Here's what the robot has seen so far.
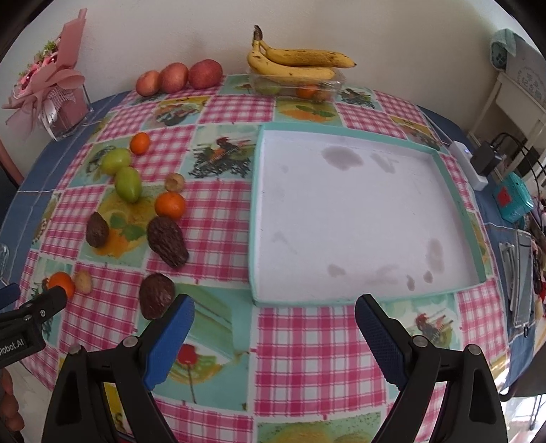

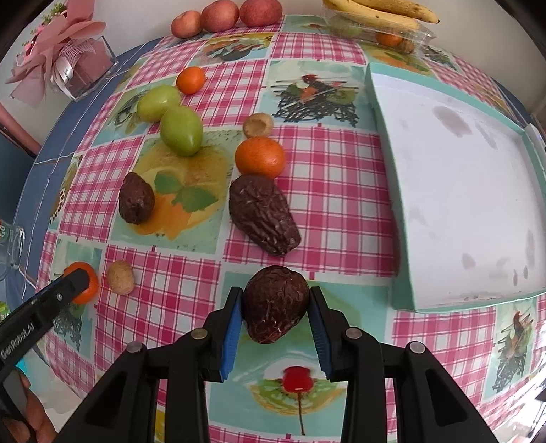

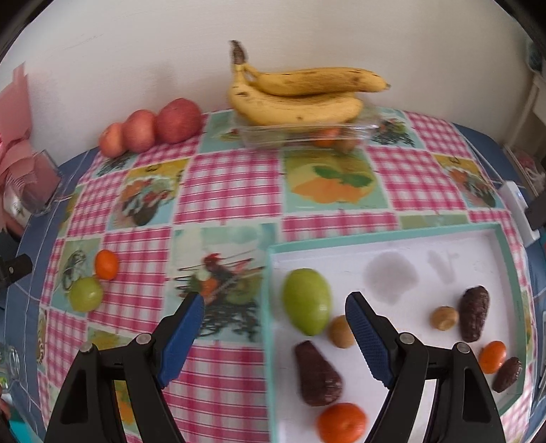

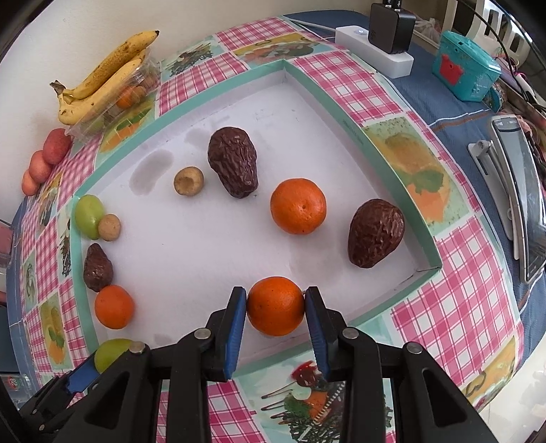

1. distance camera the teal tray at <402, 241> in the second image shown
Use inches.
roughly 4.4 inches
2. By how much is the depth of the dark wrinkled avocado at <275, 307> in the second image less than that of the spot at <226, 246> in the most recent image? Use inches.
2.2 inches
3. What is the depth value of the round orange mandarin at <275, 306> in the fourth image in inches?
roughly 4.3 inches
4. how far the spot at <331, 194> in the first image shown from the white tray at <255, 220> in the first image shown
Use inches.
roughly 4.0 inches
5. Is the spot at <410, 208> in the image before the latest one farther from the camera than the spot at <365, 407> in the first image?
yes
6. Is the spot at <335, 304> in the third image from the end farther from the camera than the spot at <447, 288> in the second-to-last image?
no
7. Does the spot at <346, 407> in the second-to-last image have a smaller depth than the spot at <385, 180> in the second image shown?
yes
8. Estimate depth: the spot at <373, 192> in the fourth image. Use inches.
roughly 5.9 inches
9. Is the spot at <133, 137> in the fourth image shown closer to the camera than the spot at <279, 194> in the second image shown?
no
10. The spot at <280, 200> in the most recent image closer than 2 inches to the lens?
no
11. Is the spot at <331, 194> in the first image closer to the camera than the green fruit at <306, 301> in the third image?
no
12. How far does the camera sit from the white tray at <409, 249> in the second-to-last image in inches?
roughly 7.3 inches
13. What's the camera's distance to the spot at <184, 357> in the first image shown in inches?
roughly 6.0 inches
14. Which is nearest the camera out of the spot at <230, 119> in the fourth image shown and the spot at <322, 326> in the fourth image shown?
the spot at <322, 326> in the fourth image shown
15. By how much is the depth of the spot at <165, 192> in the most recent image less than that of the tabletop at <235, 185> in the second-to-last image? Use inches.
2.6 inches
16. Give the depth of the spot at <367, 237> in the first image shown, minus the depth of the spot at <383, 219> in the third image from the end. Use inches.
3.1 inches
